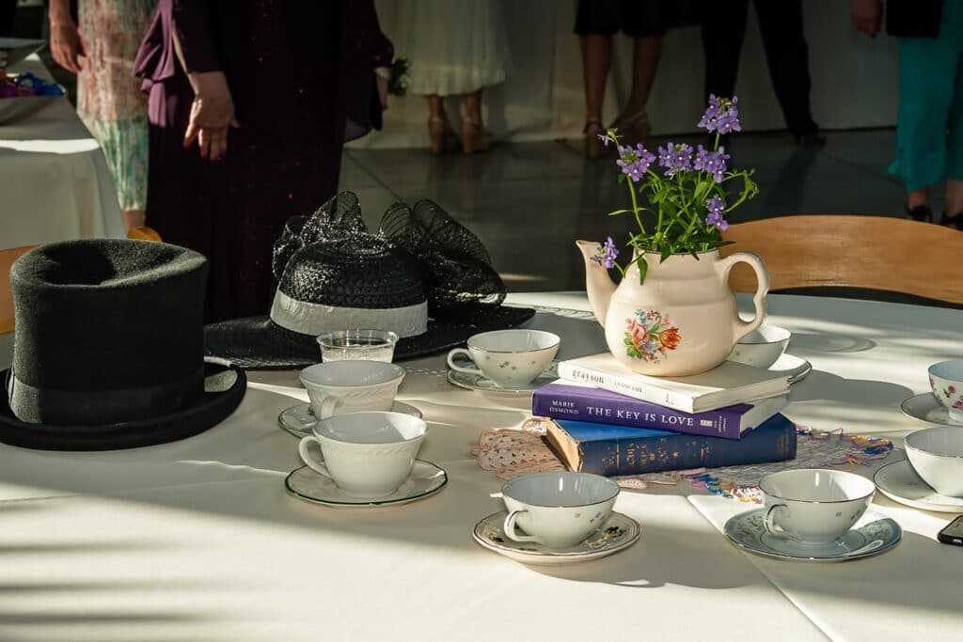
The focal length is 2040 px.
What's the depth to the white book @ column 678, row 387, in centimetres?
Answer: 187.5
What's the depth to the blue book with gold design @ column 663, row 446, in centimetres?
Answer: 186.0
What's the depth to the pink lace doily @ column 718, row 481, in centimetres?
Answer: 183.5
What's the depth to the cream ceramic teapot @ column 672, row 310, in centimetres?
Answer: 190.3
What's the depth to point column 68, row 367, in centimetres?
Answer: 194.3
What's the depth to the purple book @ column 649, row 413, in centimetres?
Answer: 186.5
